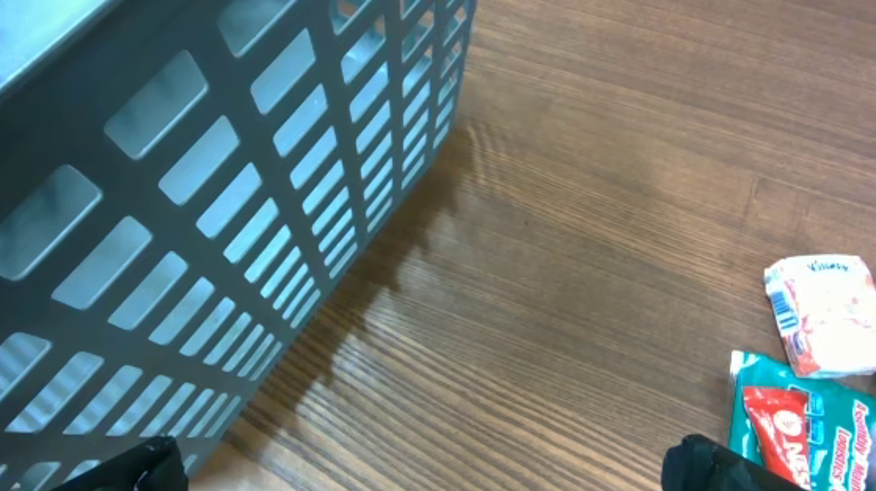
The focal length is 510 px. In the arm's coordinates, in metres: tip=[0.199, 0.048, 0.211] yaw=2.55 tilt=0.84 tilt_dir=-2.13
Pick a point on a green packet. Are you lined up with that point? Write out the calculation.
Green packet: at (868, 452)
Where the gripper would land if lowered vertically: (444, 479)
Error right in the picture ~ 0.245 m
Error up in the picture ~ 0.016 m
Picture right, in the arm's axes = (cos(yaw), sin(yaw)) = (cos(2.55), sin(2.55)) = (-0.830, 0.558)
Picture up, in the arm's axes = (-sin(yaw), cos(yaw)) = (-0.558, -0.830)
Move = error right * picture right + error up * picture up = 0.245 * (-0.830, 0.558) + 0.016 * (-0.558, -0.830) = (-0.212, 0.123) m
Target = tip + move = (0.199, 0.048) + (-0.212, 0.123) = (-0.013, 0.171) m
Distance to move = sqrt((-0.212)**2 + 0.123**2) = 0.245 m
Lined up (within 0.02 m)? 0.245 >= 0.02, so no
